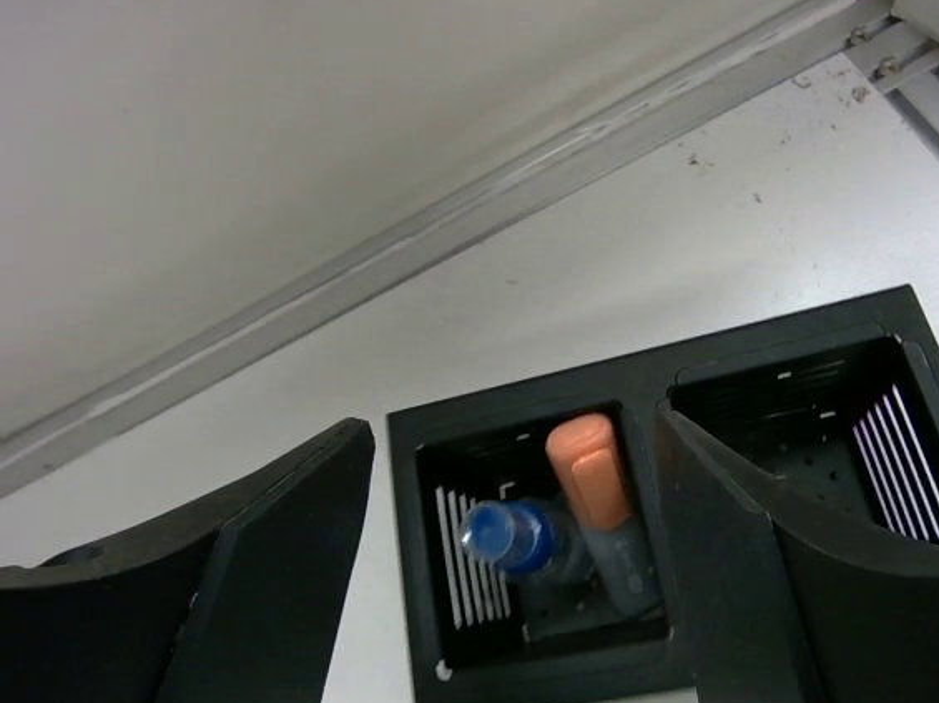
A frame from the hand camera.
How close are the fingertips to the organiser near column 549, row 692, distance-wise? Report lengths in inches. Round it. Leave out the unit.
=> 4
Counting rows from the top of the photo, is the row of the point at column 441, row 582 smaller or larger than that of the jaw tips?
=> larger
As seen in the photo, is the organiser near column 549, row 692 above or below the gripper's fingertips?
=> below
